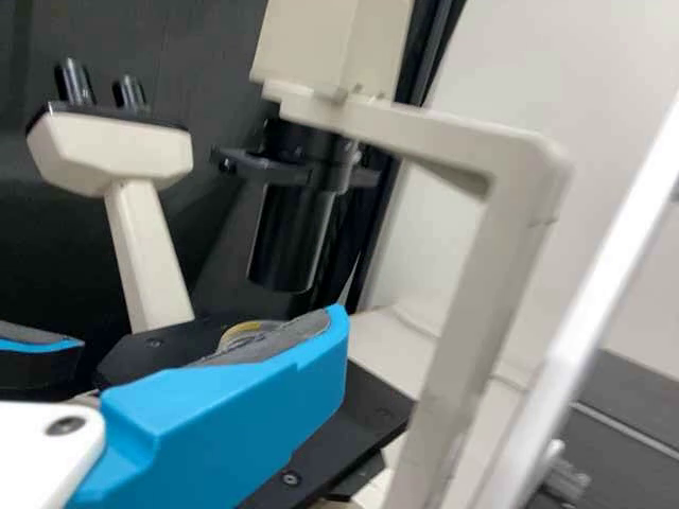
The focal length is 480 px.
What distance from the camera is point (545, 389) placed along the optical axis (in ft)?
0.924

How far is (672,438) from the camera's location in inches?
18.63

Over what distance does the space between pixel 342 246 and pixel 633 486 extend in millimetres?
866

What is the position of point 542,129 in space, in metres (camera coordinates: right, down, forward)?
(0.419, -0.255, 0.991)

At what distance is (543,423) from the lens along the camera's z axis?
27.9 cm

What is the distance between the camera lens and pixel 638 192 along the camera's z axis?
273mm

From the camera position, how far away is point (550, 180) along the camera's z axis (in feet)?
0.677

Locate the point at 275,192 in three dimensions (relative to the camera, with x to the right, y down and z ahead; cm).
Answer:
(-4.4, -4.2, 32.6)

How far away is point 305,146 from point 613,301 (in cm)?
20.4

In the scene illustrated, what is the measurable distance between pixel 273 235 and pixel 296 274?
33mm

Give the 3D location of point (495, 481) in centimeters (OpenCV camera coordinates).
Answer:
(9.3, 13.6, 28.7)

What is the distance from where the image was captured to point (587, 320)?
0.276 metres

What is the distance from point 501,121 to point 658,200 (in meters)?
0.837

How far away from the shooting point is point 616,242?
274mm

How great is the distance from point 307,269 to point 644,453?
1.157ft

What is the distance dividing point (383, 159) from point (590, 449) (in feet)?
2.736

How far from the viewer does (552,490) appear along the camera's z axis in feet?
1.132

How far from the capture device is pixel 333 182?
31.9cm
